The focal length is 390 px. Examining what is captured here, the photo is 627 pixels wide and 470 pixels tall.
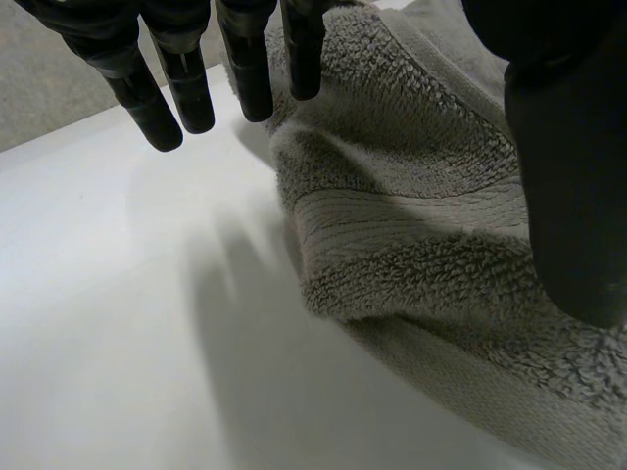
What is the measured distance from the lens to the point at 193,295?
220 millimetres

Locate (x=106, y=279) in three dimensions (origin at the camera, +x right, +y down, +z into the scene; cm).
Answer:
(-13.6, 2.7, 25.0)

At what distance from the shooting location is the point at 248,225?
0.842ft

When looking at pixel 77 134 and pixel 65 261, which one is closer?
pixel 65 261

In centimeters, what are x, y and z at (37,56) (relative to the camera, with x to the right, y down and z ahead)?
(-42.8, -28.2, 58.9)

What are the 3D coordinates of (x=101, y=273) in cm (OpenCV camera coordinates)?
(-14.3, 2.4, 25.6)

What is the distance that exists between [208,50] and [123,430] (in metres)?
0.662

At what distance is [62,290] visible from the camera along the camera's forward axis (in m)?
0.251

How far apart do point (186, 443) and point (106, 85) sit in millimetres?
665

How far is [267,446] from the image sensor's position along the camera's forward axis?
0.484ft

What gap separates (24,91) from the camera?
1.983 ft

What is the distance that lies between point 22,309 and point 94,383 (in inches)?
3.89

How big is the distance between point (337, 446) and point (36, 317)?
20.5 centimetres

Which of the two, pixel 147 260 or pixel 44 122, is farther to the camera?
pixel 44 122

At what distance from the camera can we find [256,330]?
19.1 cm

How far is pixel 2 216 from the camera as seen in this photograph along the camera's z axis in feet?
1.234

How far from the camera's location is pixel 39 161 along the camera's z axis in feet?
1.647

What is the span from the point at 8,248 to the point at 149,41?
45.7 cm

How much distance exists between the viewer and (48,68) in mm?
601

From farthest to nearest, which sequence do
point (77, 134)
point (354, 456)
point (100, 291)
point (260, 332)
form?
point (77, 134) → point (100, 291) → point (260, 332) → point (354, 456)

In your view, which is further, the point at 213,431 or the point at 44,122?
the point at 44,122

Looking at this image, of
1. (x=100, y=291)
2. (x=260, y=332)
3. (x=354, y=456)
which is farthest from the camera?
(x=100, y=291)

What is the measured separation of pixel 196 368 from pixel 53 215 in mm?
252
